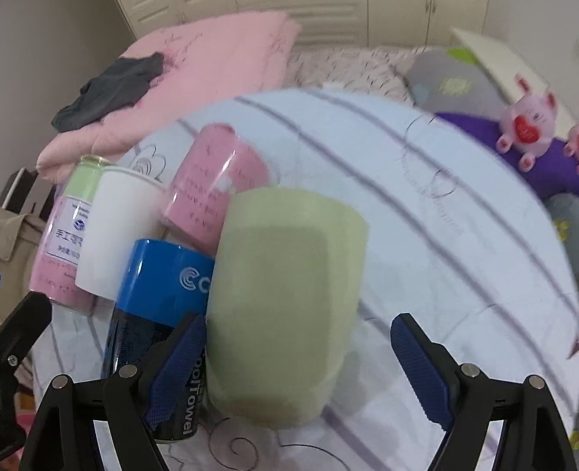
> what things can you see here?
cans, rounded cylinders, patterned cloth, a pink toy, gripper fingers
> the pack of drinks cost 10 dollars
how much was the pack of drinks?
the pack of drinks cost 10 dollars.
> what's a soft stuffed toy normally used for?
it's usually for kids to play with or cuddle.
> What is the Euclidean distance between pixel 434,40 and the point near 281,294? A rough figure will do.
1.98 meters.
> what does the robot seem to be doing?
reaching for a grayish-green cylinder
